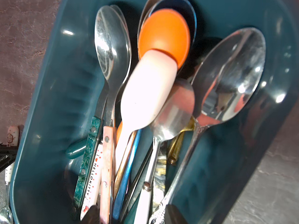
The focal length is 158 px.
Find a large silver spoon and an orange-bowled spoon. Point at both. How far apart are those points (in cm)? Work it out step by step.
Large silver spoon: pixel (229, 72), depth ~ 11.1 cm
Orange-bowled spoon: pixel (165, 33), depth ~ 11.7 cm
Difference across the image ~ 5.2 cm
Depth difference = 11.7 - 11.1 = 0.6 cm
Distance = sqrt(difference across the image**2 + depth difference**2) = sqrt(5.2**2 + 0.6**2) = 5.2 cm
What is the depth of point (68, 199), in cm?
19.8
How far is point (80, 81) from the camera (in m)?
0.17
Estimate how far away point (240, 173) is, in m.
0.09
